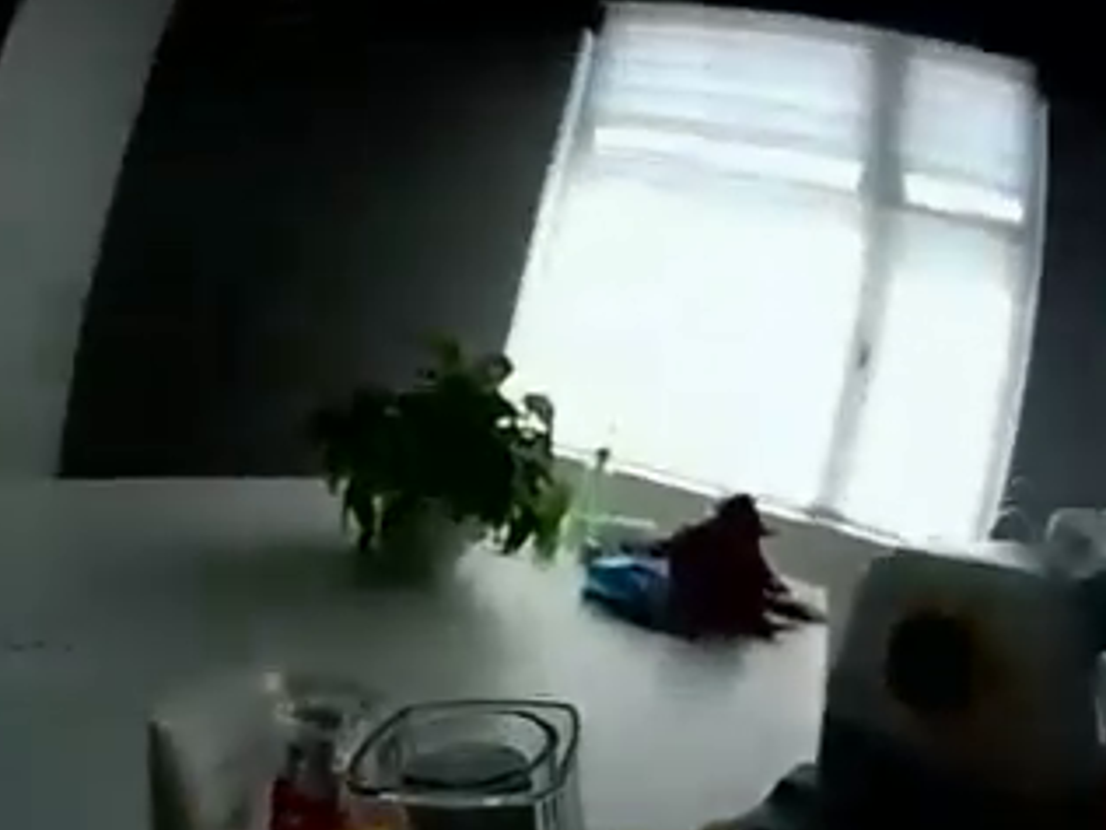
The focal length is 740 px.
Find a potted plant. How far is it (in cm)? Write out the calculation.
Pixel: (435, 467)
Opposite edges: (423, 373), (459, 551)
Size in pixels = sqrt((459 - 423)**2 + (551 - 373)**2) = 182 px
Actual size ~ 26.8 cm
Distance from the camera = focal length * actual size / size in pixels = 740 * 26.8 / 182 = 109.0 cm
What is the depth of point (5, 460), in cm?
249.6
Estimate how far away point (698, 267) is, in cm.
246.2
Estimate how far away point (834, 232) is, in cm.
227.1
